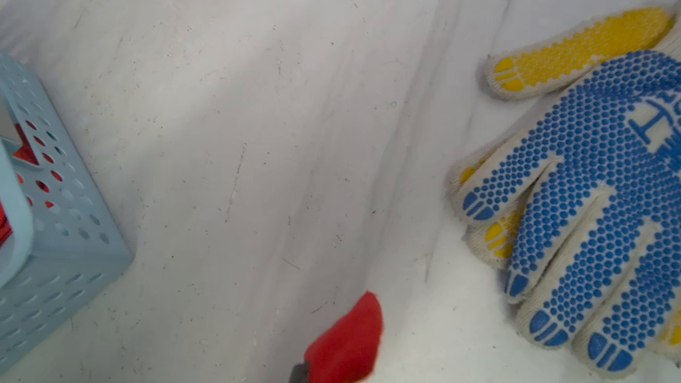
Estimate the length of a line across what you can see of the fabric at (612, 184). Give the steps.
Physical span ≈ 16.6 cm
Edge pixels: (612, 59), (612, 377)
Span in the image = 377 - 59 = 318 px
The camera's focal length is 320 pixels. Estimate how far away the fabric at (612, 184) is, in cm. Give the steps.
Distance from the camera = focal length · physical span / span in the image = 320 · 16.6 / 318 = 16.7 cm
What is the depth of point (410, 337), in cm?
18.2
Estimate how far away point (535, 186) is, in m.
0.180
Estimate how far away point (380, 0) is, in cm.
24.1
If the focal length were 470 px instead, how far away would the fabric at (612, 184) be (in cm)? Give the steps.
Distance from the camera = focal length · physical span / span in the image = 470 · 16.6 / 318 = 24.5 cm
